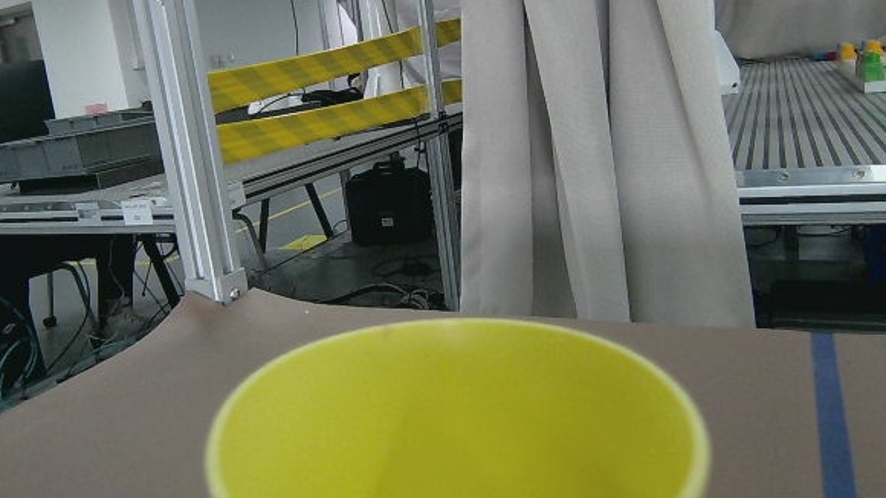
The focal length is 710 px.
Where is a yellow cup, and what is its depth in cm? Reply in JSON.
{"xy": [446, 445], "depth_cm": 14.6}
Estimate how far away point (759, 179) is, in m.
0.902
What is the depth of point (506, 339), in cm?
14.1
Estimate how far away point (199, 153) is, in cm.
50.0
